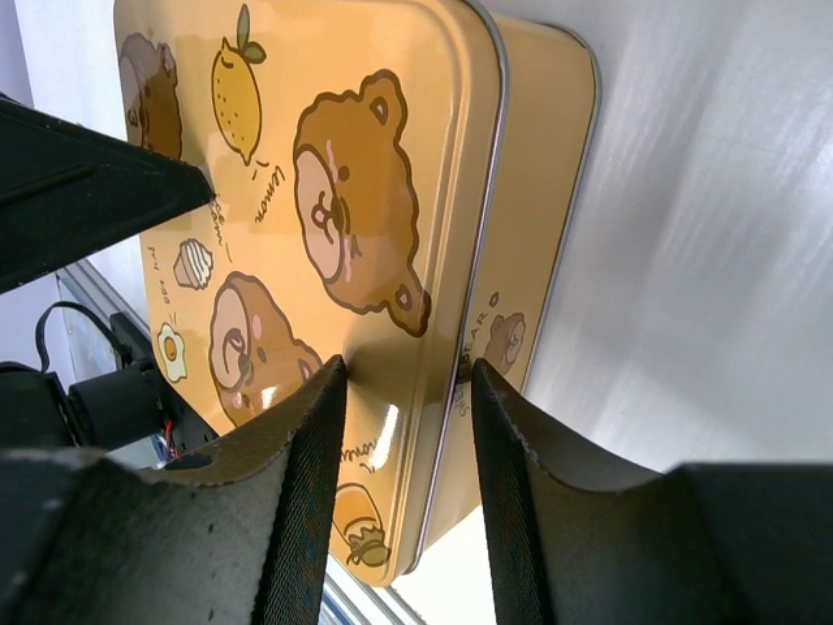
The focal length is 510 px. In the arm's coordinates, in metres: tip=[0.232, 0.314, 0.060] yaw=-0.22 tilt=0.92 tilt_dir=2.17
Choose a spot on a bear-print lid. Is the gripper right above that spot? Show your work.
Bear-print lid: at (336, 120)
Going straight down, the gripper lands at: (408, 373)
Error right in the image ≈ -0.012 m
Error up in the image ≈ 0.069 m
Image right, in the arm's axes = (cos(yaw), sin(yaw)) = (cos(-0.22), sin(-0.22)) = (0.976, -0.218)
Image up, in the arm's axes = (-sin(yaw), cos(yaw)) = (0.218, 0.976)
Move = error right × image right + error up × image up = -0.012 × (0.976, -0.218) + 0.069 × (0.218, 0.976) = (0.003, 0.070) m
Goal = tip + move = (0.232, 0.314) + (0.003, 0.070) = (0.235, 0.384) m
Distance to move = √(0.003² + 0.070²) = 0.070 m
Lined up (within 0.02 m)? 0.070 ≥ 0.02, so no
